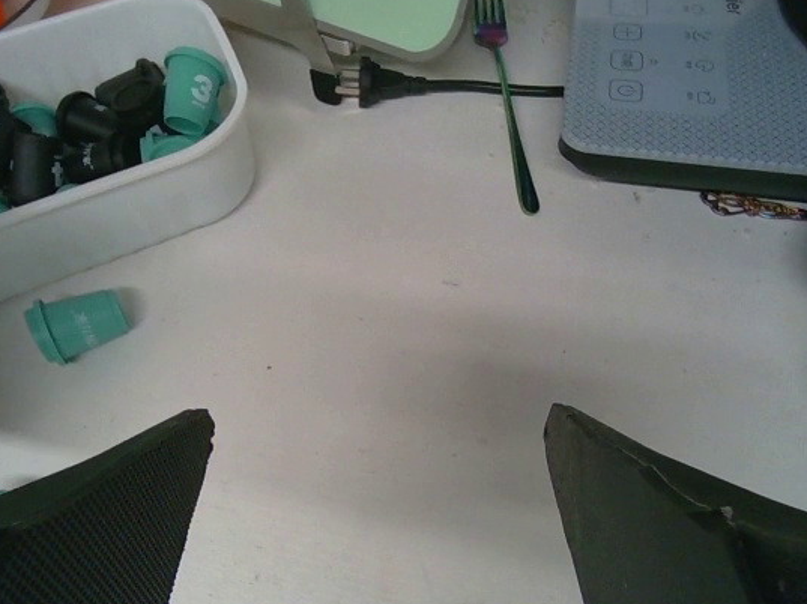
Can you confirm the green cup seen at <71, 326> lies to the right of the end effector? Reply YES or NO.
NO

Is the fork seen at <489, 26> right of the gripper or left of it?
right

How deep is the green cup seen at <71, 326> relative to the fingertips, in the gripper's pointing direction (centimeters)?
about 12.0 cm

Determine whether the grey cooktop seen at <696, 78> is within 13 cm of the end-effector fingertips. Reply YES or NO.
NO

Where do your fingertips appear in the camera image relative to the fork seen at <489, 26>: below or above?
below

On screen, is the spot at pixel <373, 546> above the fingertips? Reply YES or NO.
NO

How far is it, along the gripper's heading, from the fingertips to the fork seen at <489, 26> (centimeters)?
about 36.2 cm

